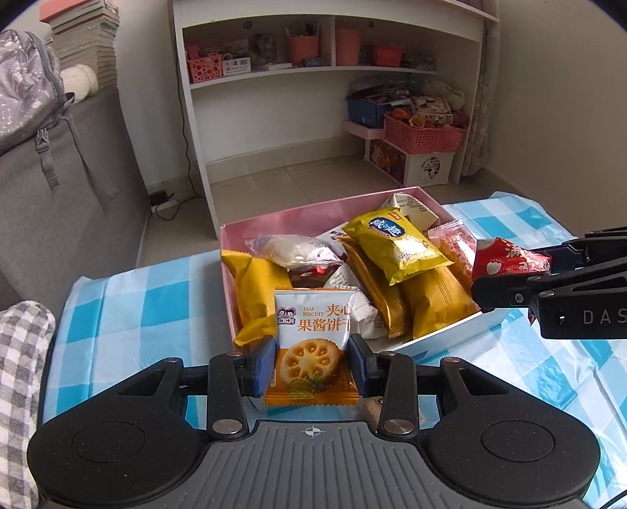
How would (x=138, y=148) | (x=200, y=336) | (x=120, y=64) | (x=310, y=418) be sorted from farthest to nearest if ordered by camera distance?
(x=138, y=148)
(x=120, y=64)
(x=200, y=336)
(x=310, y=418)

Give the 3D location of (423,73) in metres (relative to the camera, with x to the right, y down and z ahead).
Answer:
(0.456, -0.826, 0.958)

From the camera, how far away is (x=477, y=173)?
1081 mm

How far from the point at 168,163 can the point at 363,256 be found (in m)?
1.01

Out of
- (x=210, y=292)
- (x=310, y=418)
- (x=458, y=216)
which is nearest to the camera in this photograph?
(x=310, y=418)

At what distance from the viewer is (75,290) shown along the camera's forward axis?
11.78 inches

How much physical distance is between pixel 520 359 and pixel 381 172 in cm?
109.0

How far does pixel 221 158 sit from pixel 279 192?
11.89 inches

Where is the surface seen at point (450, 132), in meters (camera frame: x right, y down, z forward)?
(0.502, -0.509, 0.907)

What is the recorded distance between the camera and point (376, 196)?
34.5cm

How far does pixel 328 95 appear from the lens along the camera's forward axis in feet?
3.55

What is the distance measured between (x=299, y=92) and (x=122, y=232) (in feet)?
2.80

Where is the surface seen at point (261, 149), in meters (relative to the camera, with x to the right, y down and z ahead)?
(-0.222, -0.514, 1.153)

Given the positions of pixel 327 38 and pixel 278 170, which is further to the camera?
pixel 278 170

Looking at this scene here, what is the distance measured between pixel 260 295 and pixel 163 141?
98.8 cm

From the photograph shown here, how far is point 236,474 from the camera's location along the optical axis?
0.149ft

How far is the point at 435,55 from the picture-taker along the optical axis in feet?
2.93

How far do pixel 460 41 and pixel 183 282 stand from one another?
3.956 ft

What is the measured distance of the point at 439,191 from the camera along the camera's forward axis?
42.14 inches

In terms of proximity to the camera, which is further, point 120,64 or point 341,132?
point 341,132

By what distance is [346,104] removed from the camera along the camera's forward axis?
1.13m

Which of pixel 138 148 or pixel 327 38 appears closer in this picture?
pixel 327 38

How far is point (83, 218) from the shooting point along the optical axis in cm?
43.3
